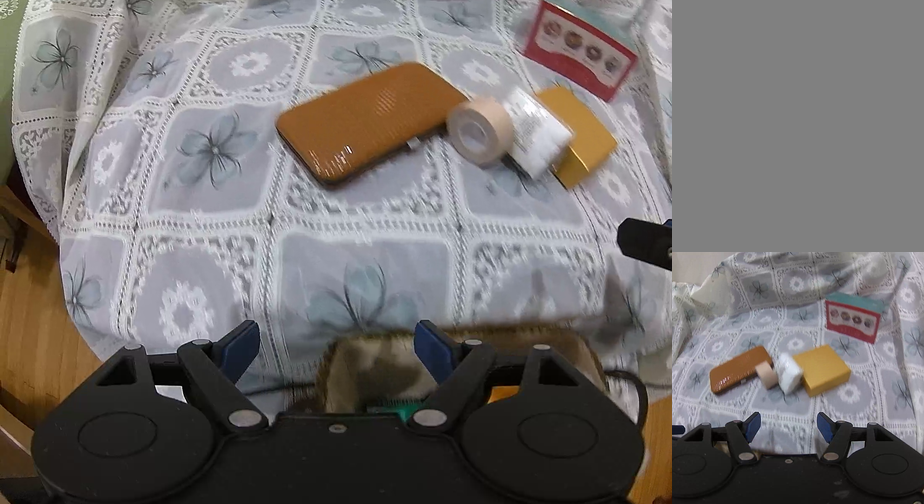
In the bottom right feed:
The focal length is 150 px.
The real-world length of the beige tape roll near <767, 376> comes to approximately 49 mm.
The estimated width of the beige tape roll near <767, 376> is 31 mm.
As the crow flies, the yellow box near <823, 370> to the brown case near <741, 370> is 170 mm.
